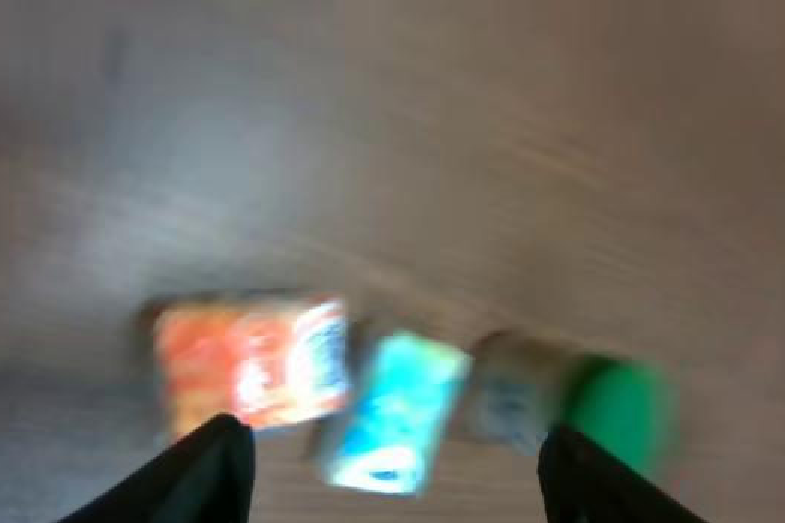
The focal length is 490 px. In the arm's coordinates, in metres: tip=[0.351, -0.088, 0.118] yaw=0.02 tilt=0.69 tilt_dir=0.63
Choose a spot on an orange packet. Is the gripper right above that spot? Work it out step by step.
Orange packet: at (253, 360)
Spot straight below the gripper: (234, 340)
Offset right in the image ≈ 0.007 m
Offset up in the image ≈ -0.008 m
Image right, in the arm's axes = (cos(yaw), sin(yaw)) = (cos(0.02), sin(0.02)) = (1.000, 0.020)
Image up, in the arm's axes = (-sin(yaw), cos(yaw)) = (-0.020, 1.000)
Move = offset right × image right + offset up × image up = 0.007 × (1.000, 0.020) + (-0.008) × (-0.020, 1.000) = (0.007, -0.008) m
Goal = tip + move = (0.351, -0.088) + (0.007, -0.008) = (0.358, -0.096) m
Distance to move = √(0.007² + (-0.008)²) = 0.011 m
Lined up (within 0.02 m)? 0.011 < 0.02, so yes
